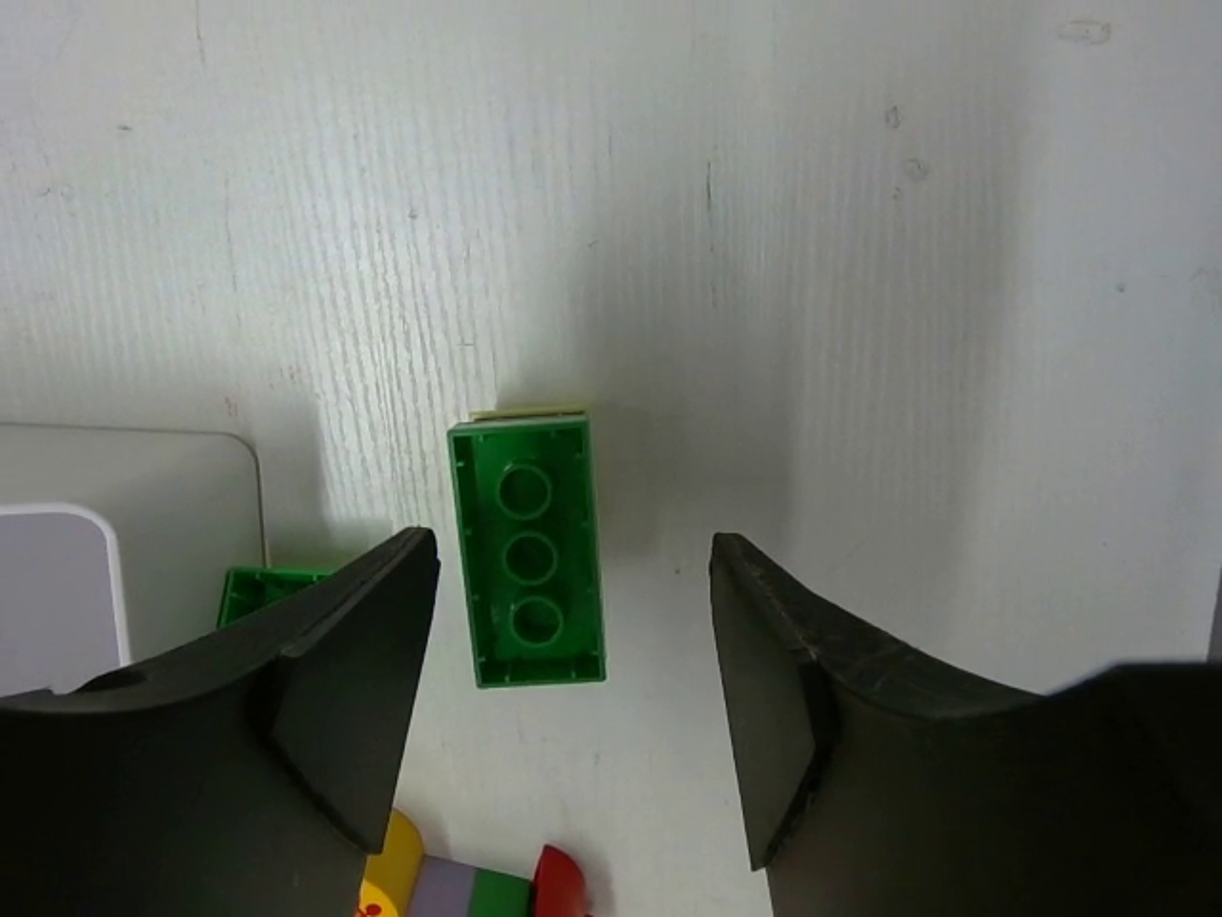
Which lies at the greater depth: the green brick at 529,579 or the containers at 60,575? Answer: The containers, I'd say.
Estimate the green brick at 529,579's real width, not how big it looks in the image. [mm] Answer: Somewhere near 32 mm.
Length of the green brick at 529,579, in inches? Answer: Estimated 2.6 in.
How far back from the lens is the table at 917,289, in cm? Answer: The camera is 20.9 cm from the table at 917,289.
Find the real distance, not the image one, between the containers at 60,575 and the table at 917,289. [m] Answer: I'd say 0.270 m.
